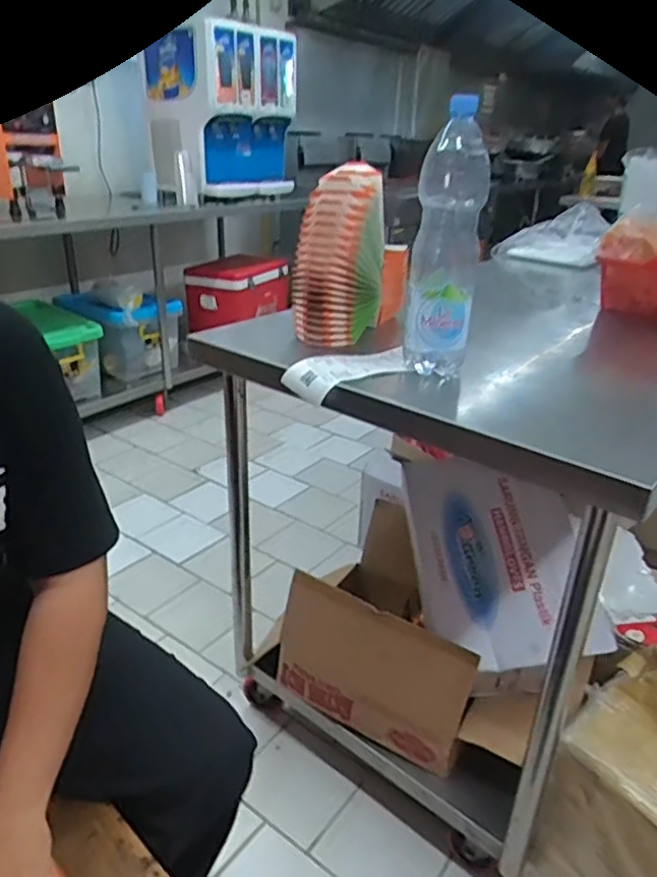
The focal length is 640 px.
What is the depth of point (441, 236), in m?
0.795
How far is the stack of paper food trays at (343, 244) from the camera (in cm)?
99.9
